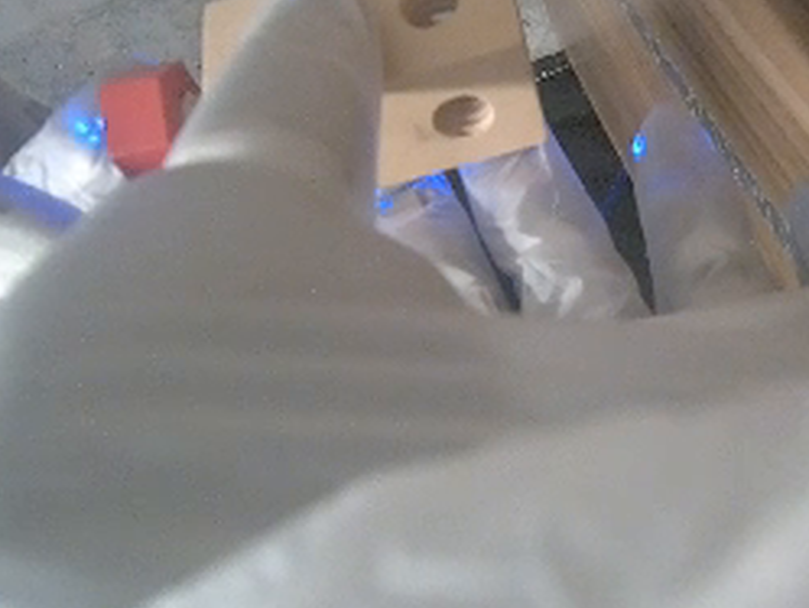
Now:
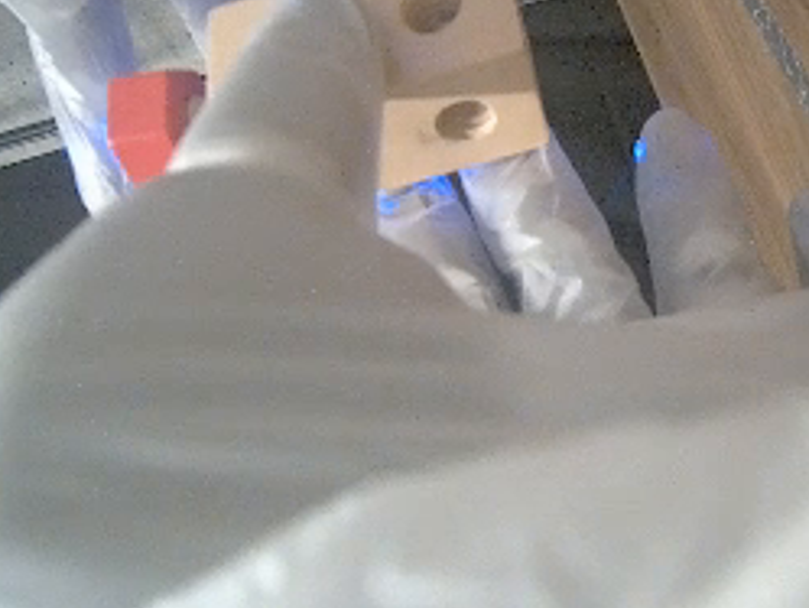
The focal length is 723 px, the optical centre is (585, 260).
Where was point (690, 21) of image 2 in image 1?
[640, 103]
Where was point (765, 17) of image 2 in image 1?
[694, 102]
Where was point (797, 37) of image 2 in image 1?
[721, 119]
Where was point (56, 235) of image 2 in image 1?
hidden
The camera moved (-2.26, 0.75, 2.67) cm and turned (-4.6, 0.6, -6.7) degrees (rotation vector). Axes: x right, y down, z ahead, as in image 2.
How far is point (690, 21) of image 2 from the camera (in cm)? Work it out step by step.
Match in image 1: (640, 103)
Lens distortion: small, but non-square pixels can throw off triangulation
Depth ≈ 49.7 cm
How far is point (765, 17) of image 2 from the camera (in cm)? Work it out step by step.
Match in image 1: (694, 102)
Lens distortion: small, but non-square pixels can throw off triangulation
Depth ≈ 34.9 cm
